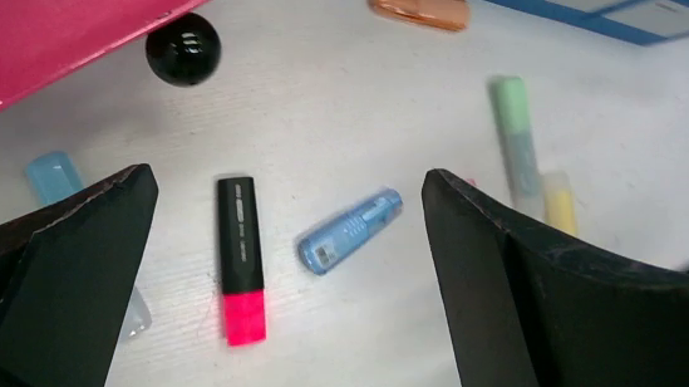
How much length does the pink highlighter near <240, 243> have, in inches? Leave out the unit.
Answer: 4.1
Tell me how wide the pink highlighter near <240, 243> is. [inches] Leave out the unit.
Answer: 1.0
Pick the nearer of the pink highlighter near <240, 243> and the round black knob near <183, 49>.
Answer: round black knob
